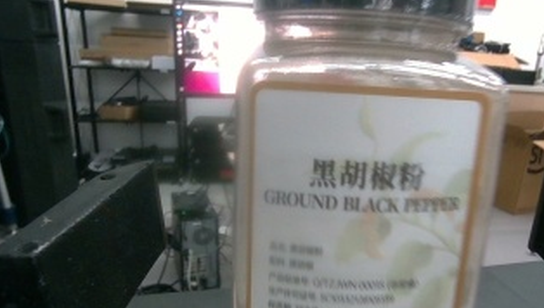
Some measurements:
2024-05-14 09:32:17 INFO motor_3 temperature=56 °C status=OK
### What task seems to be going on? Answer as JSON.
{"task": "handling or approaching a seasoning container"}

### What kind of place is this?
Indoor workspace or lab with shelves

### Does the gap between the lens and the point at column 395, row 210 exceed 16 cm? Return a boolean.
False

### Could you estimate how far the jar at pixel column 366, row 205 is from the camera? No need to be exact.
9 cm

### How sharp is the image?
Slightly blurry

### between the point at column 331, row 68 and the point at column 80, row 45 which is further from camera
The point at column 80, row 45

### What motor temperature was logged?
56 °C

